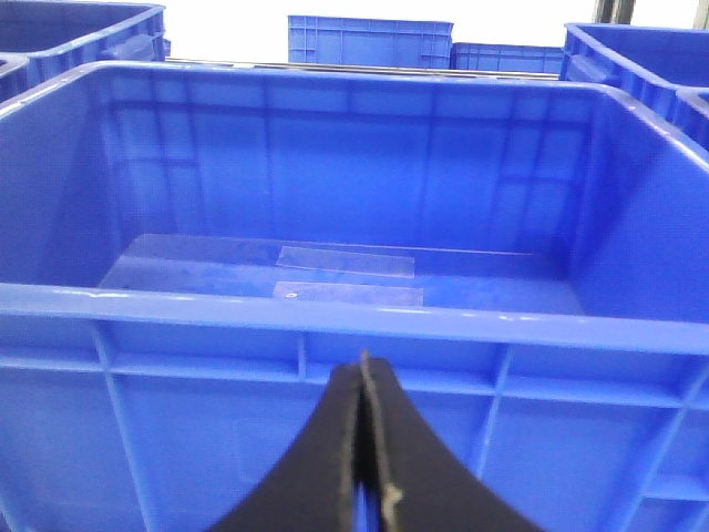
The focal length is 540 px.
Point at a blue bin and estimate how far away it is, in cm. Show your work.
Location: (318, 39)
Edges: (289, 38), (450, 45)
Apparent size = √((450 − 289)² + (45 − 38)²) = 161 px
Real size ≈ 41.7 cm
Distance from the camera = focal length × real size ÷ apparent size = 540 × 41.7 ÷ 161 = 139.9 cm
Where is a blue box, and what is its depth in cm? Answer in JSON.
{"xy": [469, 55], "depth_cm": 173.2}
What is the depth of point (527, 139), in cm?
46.0
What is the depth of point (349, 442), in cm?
8.2
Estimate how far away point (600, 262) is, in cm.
42.3
